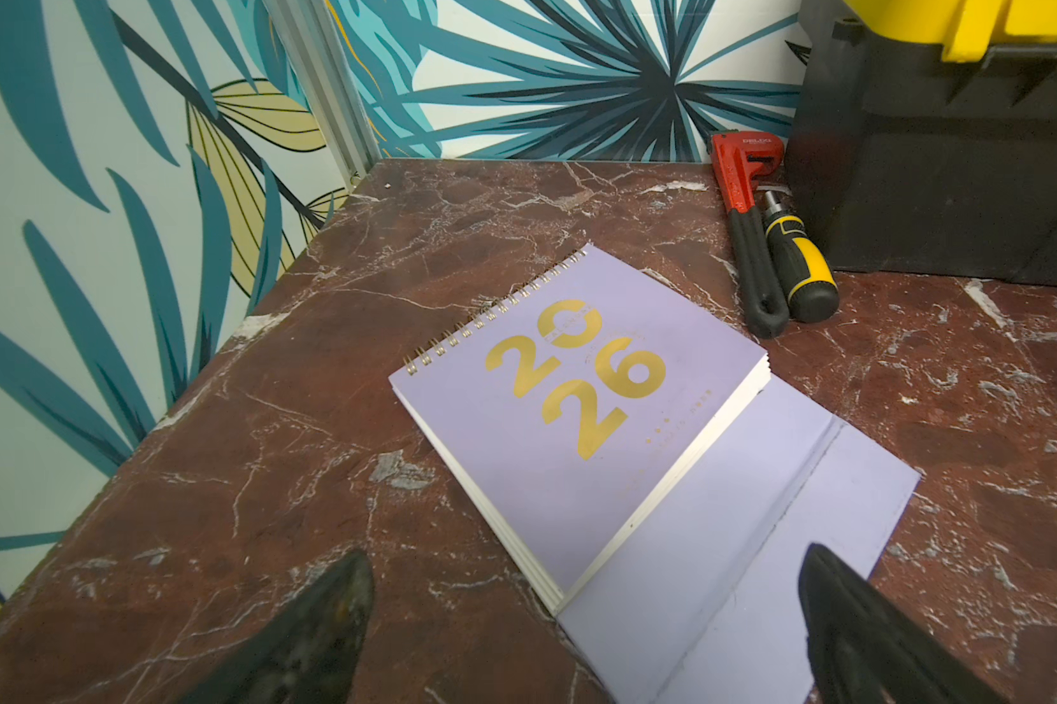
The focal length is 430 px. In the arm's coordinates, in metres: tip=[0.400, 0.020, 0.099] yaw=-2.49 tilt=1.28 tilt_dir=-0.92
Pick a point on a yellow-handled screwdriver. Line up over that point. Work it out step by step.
Yellow-handled screwdriver: pixel (798, 263)
Spot straight below the gripper: (584, 650)
Offset right in the image: about 0.129 m
Offset up in the image: about 0.172 m
Image right, in the arm's axes = (cos(yaw), sin(yaw)) = (cos(-2.49), sin(-2.49)) = (-0.795, -0.606)
Image up, in the arm's axes = (-sin(yaw), cos(yaw)) = (0.606, -0.795)
Move = offset right * image right + offset up * image up = 0.129 * (-0.795, -0.606) + 0.172 * (0.606, -0.795) = (0.002, -0.215) m
New position = tip + move = (0.400, 0.020) + (0.002, -0.215) = (0.402, -0.195) m
Distance to move = sqrt(0.002^2 + (-0.215)^2) = 0.215 m
Lined up before the move (within 0.02 m)? 0.215 >= 0.02, so no
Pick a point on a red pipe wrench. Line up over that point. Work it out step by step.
Red pipe wrench: pixel (747, 206)
Spot straight below the gripper: (584, 650)
Offset right in the image: about 0.121 m
Offset up in the image: about 0.248 m
Image right, in the arm's axes = (cos(yaw), sin(yaw)) = (cos(-2.49), sin(-2.49)) = (-0.795, -0.606)
Image up, in the arm's axes = (-sin(yaw), cos(yaw)) = (0.606, -0.795)
Move = offset right * image right + offset up * image up = 0.121 * (-0.795, -0.606) + 0.248 * (0.606, -0.795) = (0.054, -0.270) m
New position = tip + move = (0.400, 0.020) + (0.054, -0.270) = (0.454, -0.250) m
Distance to move = sqrt(0.054^2 + (-0.270)^2) = 0.275 m
Lined up before the move (within 0.02 m)? 0.275 >= 0.02, so no
